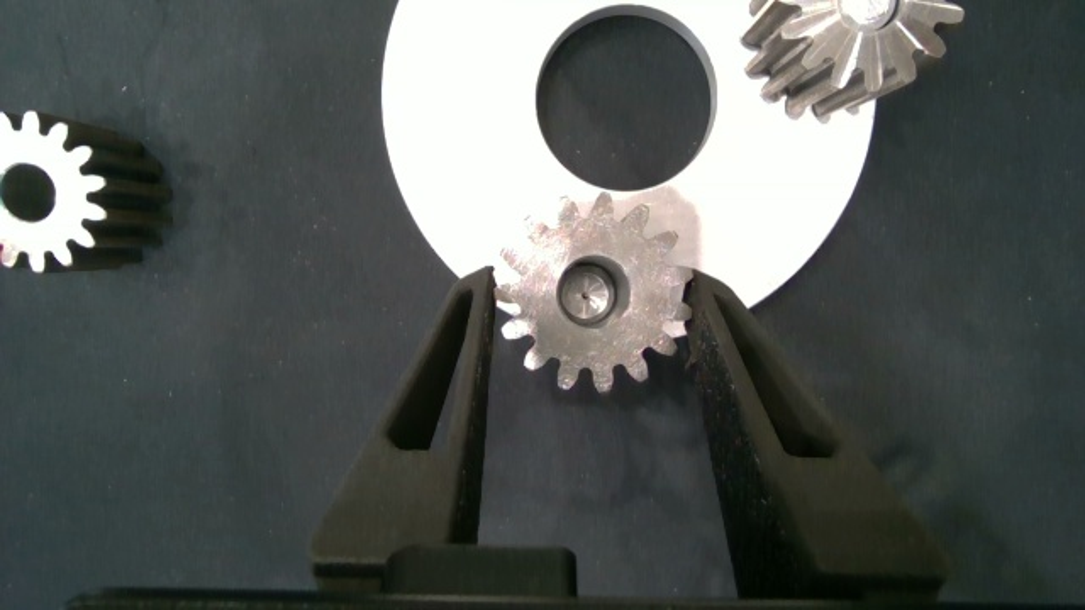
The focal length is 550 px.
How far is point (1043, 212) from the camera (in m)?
0.162
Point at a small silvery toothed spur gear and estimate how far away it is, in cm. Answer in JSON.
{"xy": [594, 295], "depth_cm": 12.6}
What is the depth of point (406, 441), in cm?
8.3
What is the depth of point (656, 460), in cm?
17.3
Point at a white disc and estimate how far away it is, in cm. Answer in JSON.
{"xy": [751, 204], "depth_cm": 15.6}
